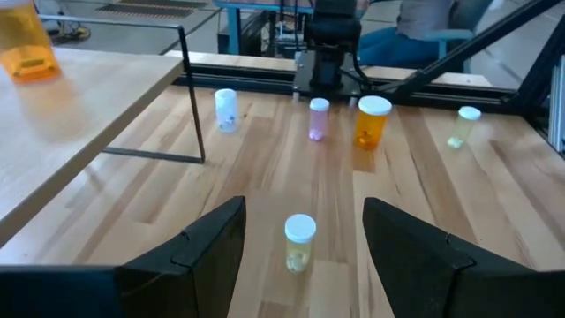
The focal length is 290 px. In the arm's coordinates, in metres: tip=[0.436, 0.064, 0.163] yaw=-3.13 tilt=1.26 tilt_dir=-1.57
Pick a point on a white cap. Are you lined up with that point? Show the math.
White cap: pixel (301, 223)
Where the gripper would land, going straight down: below the picture
Offset right in the picture ≈ 0.006 m
Offset up in the picture ≈ 0.088 m
Picture right, in the arm's axes = (cos(yaw), sin(yaw)) = (cos(-3.13), sin(-3.13)) = (-1.000, -0.012)
Picture up, in the arm's axes = (-sin(yaw), cos(yaw)) = (0.012, -1.000)
Move = offset right · picture right + offset up · picture up = 0.006 · (-1.000, -0.012) + 0.088 · (0.012, -1.000) = (-0.005, -0.088) m
Target = tip + move = (0.436, 0.064) + (-0.005, -0.088) = (0.431, -0.024) m
Length of the move = √((-0.005)² + (-0.088)²) = 0.088 m
Lined up (within 0.02 m)? 0.088 ≥ 0.02, so no
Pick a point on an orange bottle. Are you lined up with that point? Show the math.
Orange bottle: pixel (28, 61)
Where the gripper would land, going straight down: below the picture
Offset right in the picture ≈ -0.238 m
Offset up in the picture ≈ 0.179 m
Picture right, in the arm's axes = (cos(yaw), sin(yaw)) = (cos(-3.13), sin(-3.13)) = (-1.000, -0.012)
Picture up, in the arm's axes = (-sin(yaw), cos(yaw)) = (0.012, -1.000)
Move = offset right · picture right + offset up · picture up = -0.238 · (-1.000, -0.012) + 0.179 · (0.012, -1.000) = (0.240, -0.176) m
Target = tip + move = (0.436, 0.064) + (0.240, -0.176) = (0.676, -0.112) m
Length of the move = √(0.240² + (-0.176)²) = 0.298 m
Lined up (within 0.02 m)? 0.298 ≥ 0.02, so no
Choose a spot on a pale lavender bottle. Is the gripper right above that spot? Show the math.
Pale lavender bottle: pixel (319, 102)
Where the gripper would land, going straight down: below the picture
Offset right in the picture ≈ 0.042 m
Offset up in the picture ≈ 0.306 m
Picture right, in the arm's axes = (cos(yaw), sin(yaw)) = (cos(-3.13), sin(-3.13)) = (-1.000, -0.012)
Picture up, in the arm's axes = (-sin(yaw), cos(yaw)) = (0.012, -1.000)
Move = offset right · picture right + offset up · picture up = 0.042 · (-1.000, -0.012) + 0.306 · (0.012, -1.000) = (-0.038, -0.307) m
Target = tip + move = (0.436, 0.064) + (-0.038, -0.307) = (0.398, -0.243) m
Length of the move = √((-0.038)² + (-0.307)²) = 0.309 m
Lined up (within 0.02 m)? 0.309 ≥ 0.02, so no
